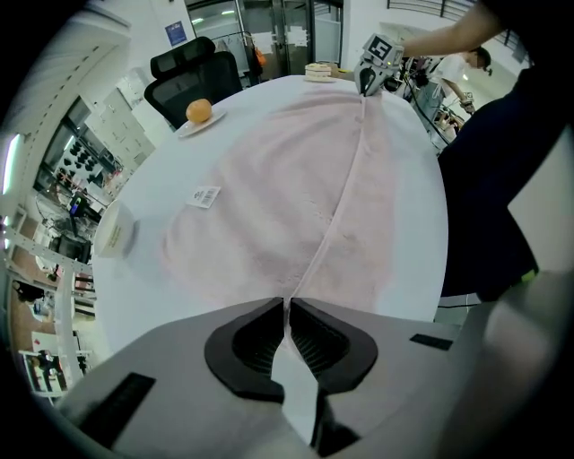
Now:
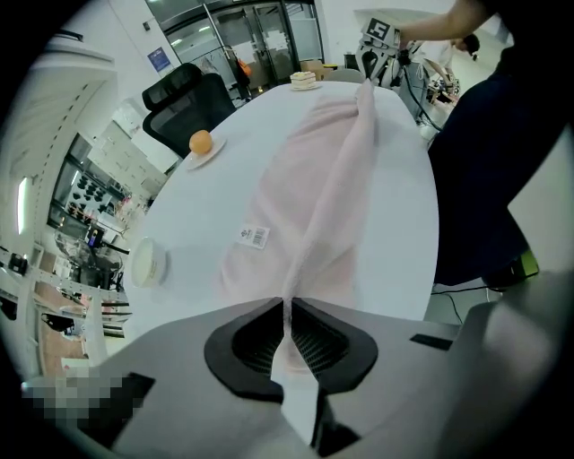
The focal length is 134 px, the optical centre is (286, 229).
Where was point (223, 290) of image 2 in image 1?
[189, 271]
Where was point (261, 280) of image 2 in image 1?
[236, 264]
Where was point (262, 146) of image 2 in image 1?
[264, 122]
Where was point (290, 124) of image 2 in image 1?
[297, 106]
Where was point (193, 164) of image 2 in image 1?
[186, 132]
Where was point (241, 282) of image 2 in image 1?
[212, 265]
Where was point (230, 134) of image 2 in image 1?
[231, 109]
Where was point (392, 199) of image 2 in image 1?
[399, 195]
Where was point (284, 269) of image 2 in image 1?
[268, 254]
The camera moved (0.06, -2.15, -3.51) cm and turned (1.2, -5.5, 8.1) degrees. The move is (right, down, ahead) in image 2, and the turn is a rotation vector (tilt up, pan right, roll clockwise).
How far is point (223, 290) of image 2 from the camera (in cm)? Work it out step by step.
Match in image 1: (189, 271)
Lens distortion: too large to triangulate
Depth by eye ~ 17.5 cm
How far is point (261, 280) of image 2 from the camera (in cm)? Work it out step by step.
Match in image 1: (236, 264)
Lens distortion: small
Without the rotation = (236, 264) rotated by (-1.2, 5.5, -8.1) degrees = (255, 272)
Shift in y = 272 - 280 = -8 px, too small to triangulate
Depth by eye ~ 17.0 cm
